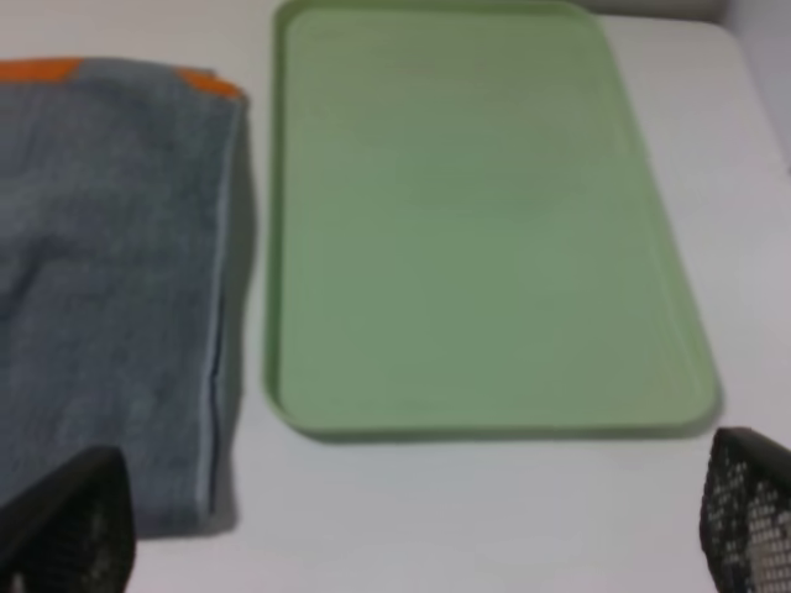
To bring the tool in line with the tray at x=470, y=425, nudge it right.
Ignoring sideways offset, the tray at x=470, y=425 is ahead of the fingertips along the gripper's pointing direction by 266 mm.
